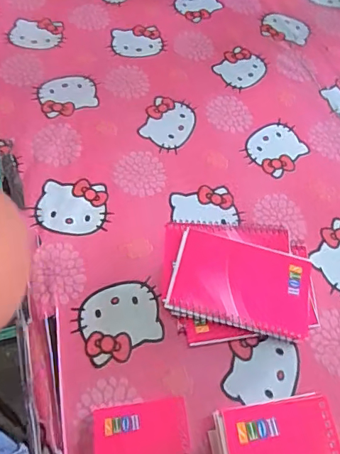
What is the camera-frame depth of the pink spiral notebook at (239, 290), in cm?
43.8
